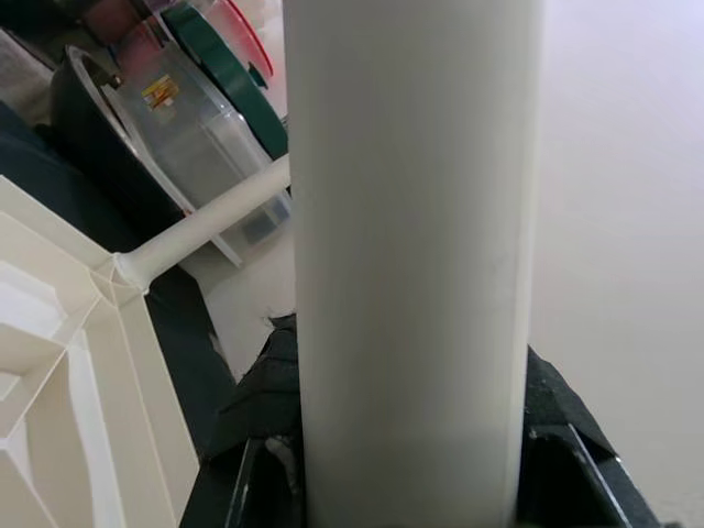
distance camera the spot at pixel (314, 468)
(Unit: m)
0.061 m
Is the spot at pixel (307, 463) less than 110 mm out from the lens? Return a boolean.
true
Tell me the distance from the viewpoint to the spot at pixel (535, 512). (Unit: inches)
2.5 in
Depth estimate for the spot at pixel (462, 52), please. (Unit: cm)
5.3 cm
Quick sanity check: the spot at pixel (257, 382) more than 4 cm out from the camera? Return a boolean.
true
